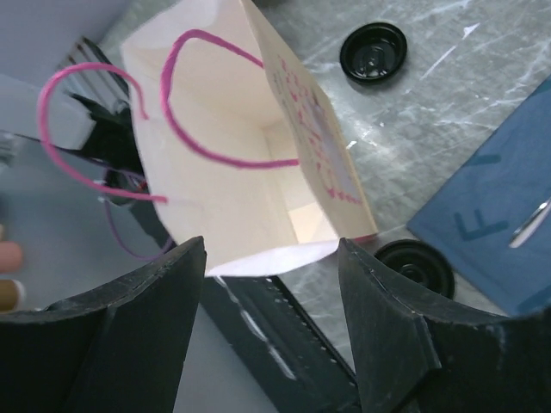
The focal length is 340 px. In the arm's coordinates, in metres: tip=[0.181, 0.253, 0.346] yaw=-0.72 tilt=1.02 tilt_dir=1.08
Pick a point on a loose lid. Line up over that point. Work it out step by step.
Loose lid: at (374, 52)
Where the gripper would land: (317, 245)
Offset right in the image ≈ 0.020 m
Offset up in the image ≈ 0.267 m
Image right, in the arm's axes = (cos(yaw), sin(yaw)) = (cos(-0.72), sin(-0.72)) = (0.752, -0.659)
Image up, in the arm's axes = (-sin(yaw), cos(yaw)) = (0.659, 0.752)
Move = offset right × image right + offset up × image up = 0.020 × (0.752, -0.659) + 0.267 × (0.659, 0.752) = (0.191, 0.188) m
Target = tip + move = (0.181, 0.253) + (0.191, 0.188) = (0.372, 0.441) m
Distance to move = √(0.191² + 0.188²) = 0.268 m
Already lined up (within 0.02 m)? 0.268 ≥ 0.02, so no
